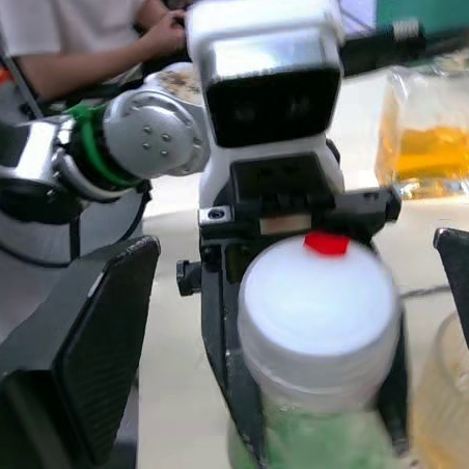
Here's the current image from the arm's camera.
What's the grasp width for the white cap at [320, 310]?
3 centimeters.
